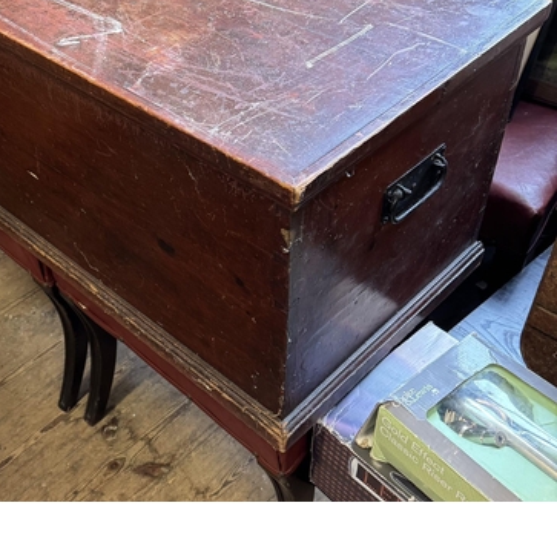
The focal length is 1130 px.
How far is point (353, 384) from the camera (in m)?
1.365
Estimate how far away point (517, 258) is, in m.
1.692
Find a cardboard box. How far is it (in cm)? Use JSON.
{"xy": [355, 411], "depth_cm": 134.0}
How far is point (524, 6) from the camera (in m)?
1.267
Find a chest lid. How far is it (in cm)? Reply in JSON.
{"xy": [183, 8], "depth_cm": 133.0}
